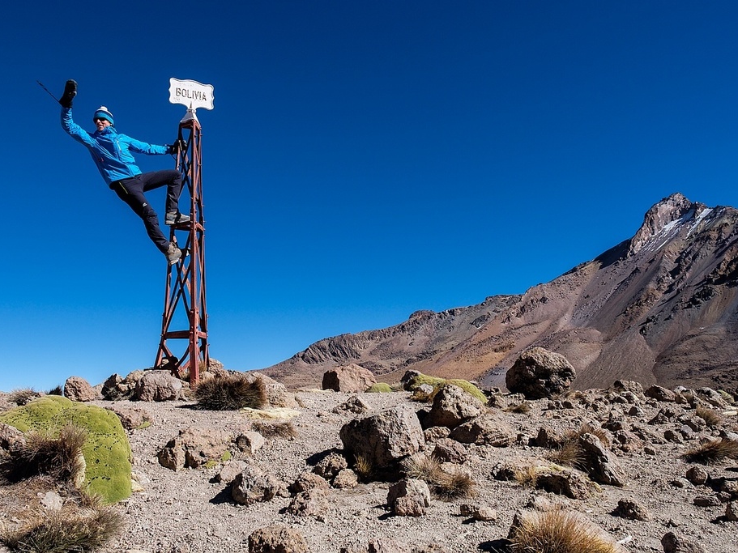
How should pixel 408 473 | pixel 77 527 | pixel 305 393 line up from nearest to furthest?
1. pixel 77 527
2. pixel 408 473
3. pixel 305 393

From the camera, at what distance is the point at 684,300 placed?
6978cm

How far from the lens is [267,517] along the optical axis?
565cm

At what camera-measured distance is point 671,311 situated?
68764mm

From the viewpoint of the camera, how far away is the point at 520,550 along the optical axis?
4.84 meters

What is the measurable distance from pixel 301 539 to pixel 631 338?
232 ft

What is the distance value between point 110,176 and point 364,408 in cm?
650

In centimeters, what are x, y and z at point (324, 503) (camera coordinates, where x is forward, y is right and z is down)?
(597, -49, 248)

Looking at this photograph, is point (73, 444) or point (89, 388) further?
point (89, 388)

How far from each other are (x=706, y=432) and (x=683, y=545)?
24.1 feet

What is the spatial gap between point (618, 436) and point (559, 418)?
203 cm

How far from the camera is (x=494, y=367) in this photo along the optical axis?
73.0m

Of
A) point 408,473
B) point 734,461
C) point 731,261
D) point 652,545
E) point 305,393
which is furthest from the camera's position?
point 731,261

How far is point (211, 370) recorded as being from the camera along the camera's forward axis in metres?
12.4

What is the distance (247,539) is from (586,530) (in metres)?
3.03

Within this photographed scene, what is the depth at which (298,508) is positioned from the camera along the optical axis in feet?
19.0

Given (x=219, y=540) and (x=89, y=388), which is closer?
(x=219, y=540)

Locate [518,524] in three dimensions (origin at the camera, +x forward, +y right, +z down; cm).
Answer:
(508, 138, 230)

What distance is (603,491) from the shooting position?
282 inches

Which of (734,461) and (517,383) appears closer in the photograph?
(734,461)

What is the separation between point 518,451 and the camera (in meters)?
9.03

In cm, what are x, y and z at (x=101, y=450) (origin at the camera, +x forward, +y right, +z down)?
(613, -300, 196)

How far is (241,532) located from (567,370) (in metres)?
13.6
